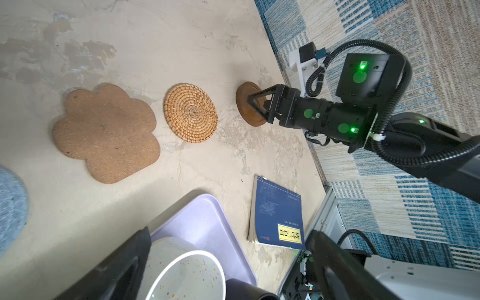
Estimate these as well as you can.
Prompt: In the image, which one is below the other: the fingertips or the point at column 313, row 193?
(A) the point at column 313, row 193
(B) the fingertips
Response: (B) the fingertips

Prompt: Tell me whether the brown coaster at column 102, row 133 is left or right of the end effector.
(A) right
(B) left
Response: (B) left

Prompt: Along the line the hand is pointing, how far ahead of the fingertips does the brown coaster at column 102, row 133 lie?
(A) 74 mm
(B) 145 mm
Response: (B) 145 mm

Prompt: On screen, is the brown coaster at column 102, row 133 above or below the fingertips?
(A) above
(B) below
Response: (A) above

